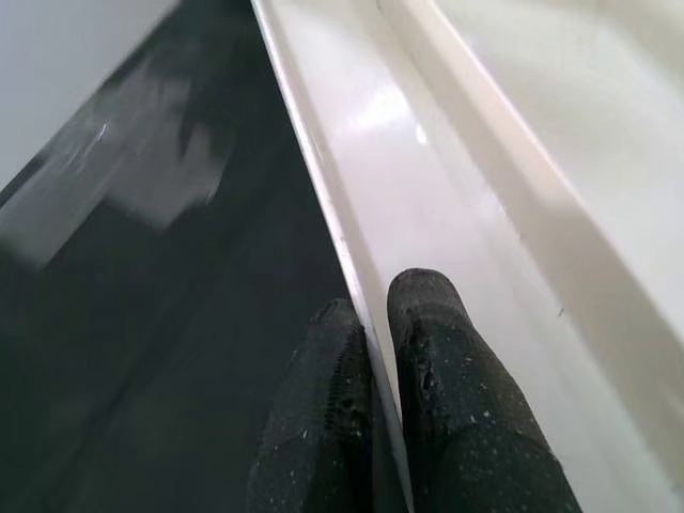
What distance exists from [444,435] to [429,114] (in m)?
0.15

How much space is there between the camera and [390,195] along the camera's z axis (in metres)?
0.16

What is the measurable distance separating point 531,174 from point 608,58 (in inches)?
4.46

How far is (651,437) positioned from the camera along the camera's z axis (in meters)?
0.10

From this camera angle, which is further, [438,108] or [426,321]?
[438,108]

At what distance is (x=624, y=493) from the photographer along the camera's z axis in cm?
10.0

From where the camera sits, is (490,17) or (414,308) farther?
(490,17)

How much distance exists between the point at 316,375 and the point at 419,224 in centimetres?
9.0

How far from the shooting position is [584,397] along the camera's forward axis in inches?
4.50

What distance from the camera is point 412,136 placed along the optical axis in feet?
0.57

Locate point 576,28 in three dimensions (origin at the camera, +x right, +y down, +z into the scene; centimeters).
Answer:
(11.6, -11.3, 21.8)

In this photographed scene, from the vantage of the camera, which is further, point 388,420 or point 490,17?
point 490,17

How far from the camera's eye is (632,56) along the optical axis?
0.671 ft

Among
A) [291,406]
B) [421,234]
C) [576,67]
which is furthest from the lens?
[576,67]

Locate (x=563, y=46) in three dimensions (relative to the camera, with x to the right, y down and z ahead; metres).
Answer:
(0.107, -0.101, 0.213)

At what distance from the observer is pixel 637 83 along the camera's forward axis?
0.648 ft

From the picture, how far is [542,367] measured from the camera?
0.12 metres

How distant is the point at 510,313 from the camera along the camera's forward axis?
0.426 feet

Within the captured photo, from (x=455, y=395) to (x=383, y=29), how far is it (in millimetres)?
197

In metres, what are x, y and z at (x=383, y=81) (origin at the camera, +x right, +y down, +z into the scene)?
(0.017, -0.076, 0.194)

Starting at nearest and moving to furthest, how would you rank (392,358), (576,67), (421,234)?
(392,358) < (421,234) < (576,67)

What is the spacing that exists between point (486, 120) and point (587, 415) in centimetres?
10.3
